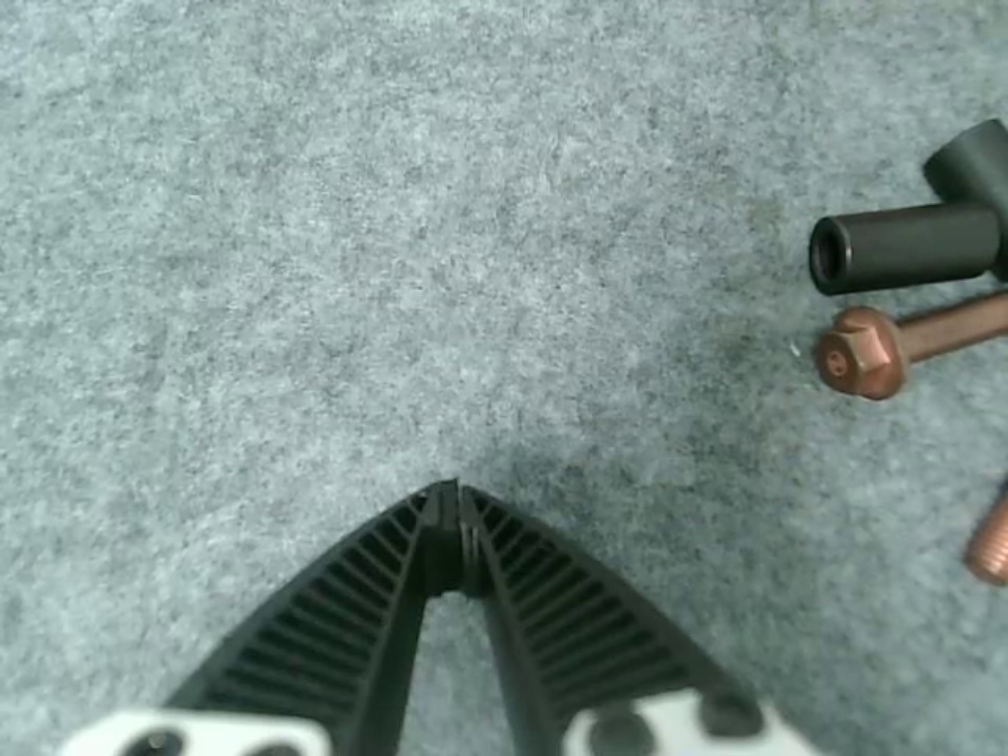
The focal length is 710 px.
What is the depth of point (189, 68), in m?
0.189
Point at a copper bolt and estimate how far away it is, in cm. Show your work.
Pixel: (867, 355)
Endpoints: (816, 358), (979, 342)
Span in the image = sqrt((979 - 816)**2 + (358 - 342)**2) = 164 px
Physical span ~ 3.6 cm
Distance from the camera = focal length * physical span / span in the image = 710 * 3.6 / 164 = 15.6 cm
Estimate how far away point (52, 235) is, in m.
0.176
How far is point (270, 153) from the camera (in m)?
0.181
